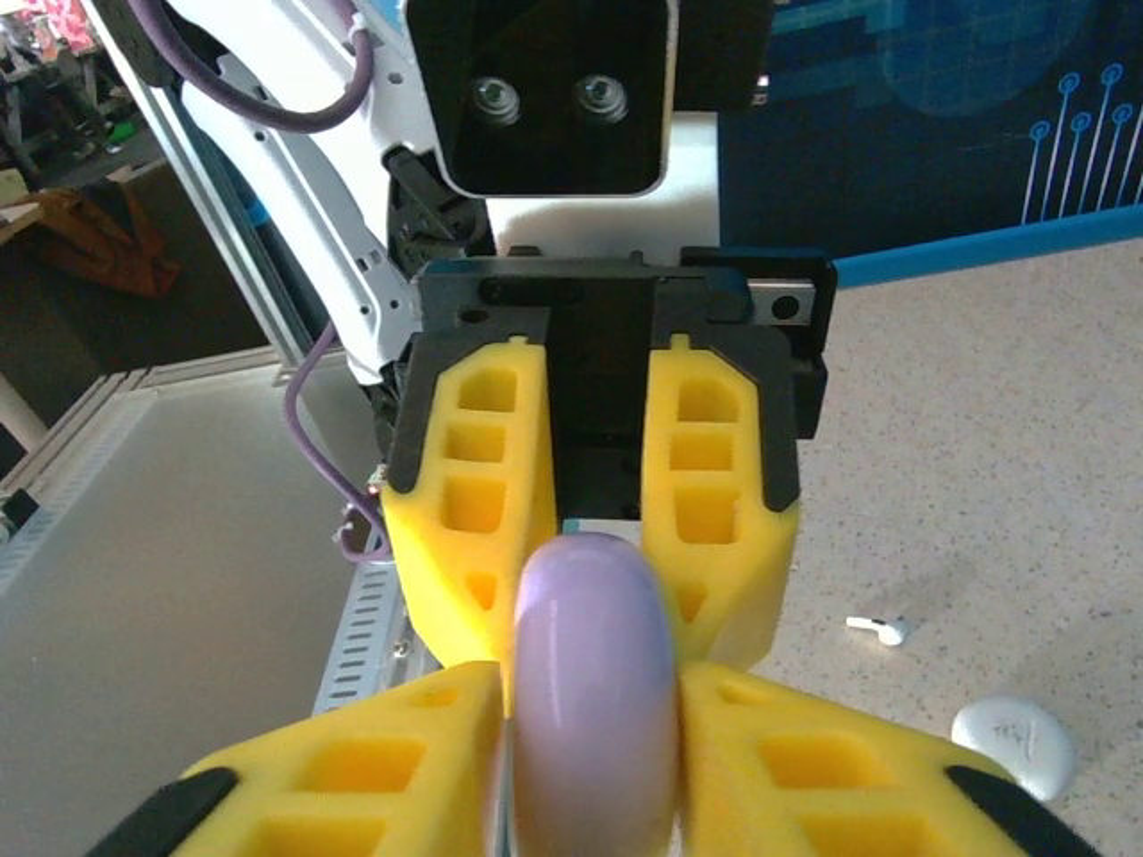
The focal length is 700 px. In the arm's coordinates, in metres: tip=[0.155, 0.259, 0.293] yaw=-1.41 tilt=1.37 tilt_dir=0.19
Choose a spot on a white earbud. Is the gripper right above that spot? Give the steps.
White earbud: at (890, 632)
Spot straight below the gripper: (584, 695)
Error right in the picture ≈ 0.127 m
Error up in the picture ≈ 0.187 m
Picture right, in the arm's axes = (cos(yaw), sin(yaw)) = (cos(-1.41), sin(-1.41)) = (0.160, -0.987)
Picture up, in the arm's axes = (-sin(yaw), cos(yaw)) = (0.987, 0.160)
Move = error right × picture right + error up × picture up = 0.127 × (0.160, -0.987) + 0.187 × (0.987, 0.160) = (0.205, -0.095) m
New position = tip + move = (0.155, 0.259) + (0.205, -0.095) = (0.360, 0.164) m
Length of the move = √(0.205² + (-0.095)²) = 0.226 m
Lined up (within 0.02 m)? 0.226 ≥ 0.02, so no
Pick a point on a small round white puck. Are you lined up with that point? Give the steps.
Small round white puck: at (1009, 731)
Spot straight below the gripper: (584, 695)
Error right in the picture ≈ 0.158 m
Error up in the picture ≈ 0.120 m (measured in the arm's xy plane; from this camera angle, the point appears below the landing spot)
Picture right, in the arm's axes = (cos(yaw), sin(yaw)) = (cos(-1.41), sin(-1.41)) = (0.160, -0.987)
Picture up, in the arm's axes = (-sin(yaw), cos(yaw)) = (0.987, 0.160)
Move = error right × picture right + error up × picture up = 0.158 × (0.160, -0.987) + 0.120 × (0.987, 0.160) = (0.144, -0.137) m
New position = tip + move = (0.155, 0.259) + (0.144, -0.137) = (0.299, 0.122) m
Length of the move = √(0.144² + (-0.137)²) = 0.199 m
Lined up (within 0.02 m)? 0.199 ≥ 0.02, so no
